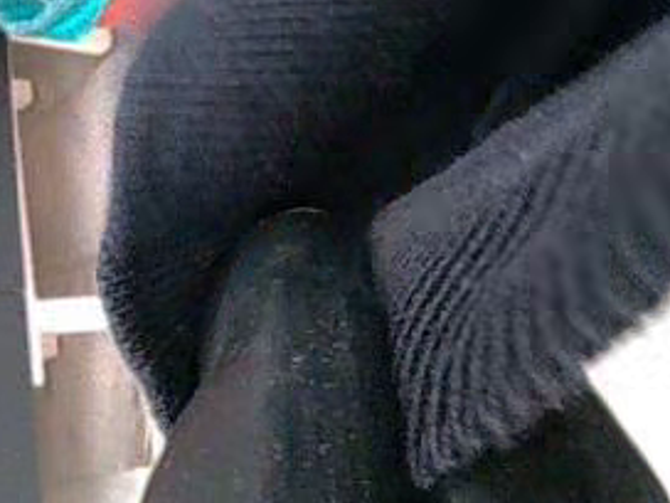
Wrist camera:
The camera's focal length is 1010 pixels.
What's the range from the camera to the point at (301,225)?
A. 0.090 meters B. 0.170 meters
A
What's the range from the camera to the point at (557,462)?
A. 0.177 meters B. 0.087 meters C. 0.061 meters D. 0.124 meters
C
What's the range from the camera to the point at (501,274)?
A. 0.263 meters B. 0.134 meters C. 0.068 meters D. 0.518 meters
C
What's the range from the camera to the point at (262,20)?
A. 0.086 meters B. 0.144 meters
A
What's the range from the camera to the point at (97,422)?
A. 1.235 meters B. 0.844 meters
A
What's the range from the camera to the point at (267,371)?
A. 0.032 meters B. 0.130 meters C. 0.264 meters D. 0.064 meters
D
